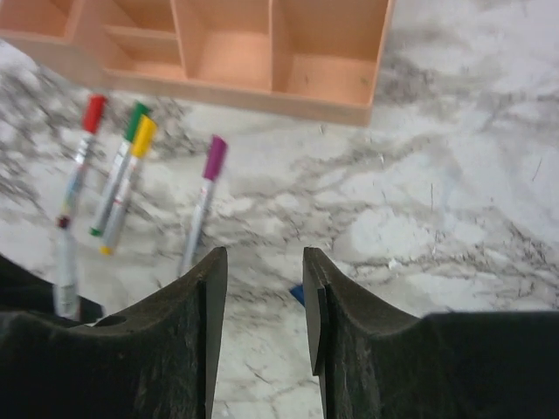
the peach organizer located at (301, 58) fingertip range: 23.7 centimeters.
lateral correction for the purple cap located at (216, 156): Left.
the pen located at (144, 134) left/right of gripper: Left.
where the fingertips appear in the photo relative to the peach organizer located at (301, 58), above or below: Below.
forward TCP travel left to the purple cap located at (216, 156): 16.1 centimeters.
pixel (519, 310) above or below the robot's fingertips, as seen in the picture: Below.
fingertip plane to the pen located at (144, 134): 19.3 centimeters.
